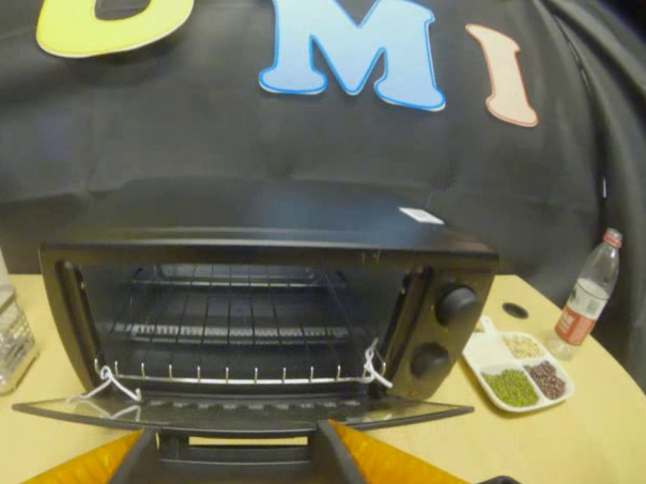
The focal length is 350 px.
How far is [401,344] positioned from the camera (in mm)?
267

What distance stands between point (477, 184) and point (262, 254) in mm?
612

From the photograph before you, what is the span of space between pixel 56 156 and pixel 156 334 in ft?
1.247

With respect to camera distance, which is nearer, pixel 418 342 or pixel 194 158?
pixel 418 342

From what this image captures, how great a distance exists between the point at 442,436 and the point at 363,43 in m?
0.639

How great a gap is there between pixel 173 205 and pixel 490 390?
0.396 metres

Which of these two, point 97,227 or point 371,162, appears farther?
point 371,162

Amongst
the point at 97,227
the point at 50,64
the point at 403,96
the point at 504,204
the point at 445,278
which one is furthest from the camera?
the point at 504,204

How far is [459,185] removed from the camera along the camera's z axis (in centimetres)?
65.5

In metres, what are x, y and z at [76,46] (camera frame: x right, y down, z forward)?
(-0.348, -0.385, 0.357)

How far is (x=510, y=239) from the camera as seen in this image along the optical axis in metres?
0.746

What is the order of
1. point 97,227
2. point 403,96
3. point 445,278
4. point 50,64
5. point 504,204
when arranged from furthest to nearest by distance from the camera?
point 504,204 > point 403,96 > point 50,64 > point 445,278 > point 97,227

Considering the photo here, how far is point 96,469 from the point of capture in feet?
0.232

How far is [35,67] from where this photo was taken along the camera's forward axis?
0.337 meters

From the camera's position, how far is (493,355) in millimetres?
387

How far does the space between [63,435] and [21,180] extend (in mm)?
470

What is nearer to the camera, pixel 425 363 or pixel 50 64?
pixel 425 363

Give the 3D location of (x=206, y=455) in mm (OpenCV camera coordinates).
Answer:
(-46, 109, 119)

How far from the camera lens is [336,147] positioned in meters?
0.557

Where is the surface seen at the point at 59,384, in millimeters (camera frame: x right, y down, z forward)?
(-272, 170, 251)

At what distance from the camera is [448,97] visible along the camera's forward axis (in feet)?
1.883

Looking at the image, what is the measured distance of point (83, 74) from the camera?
14.94 inches

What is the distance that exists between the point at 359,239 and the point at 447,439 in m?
0.243
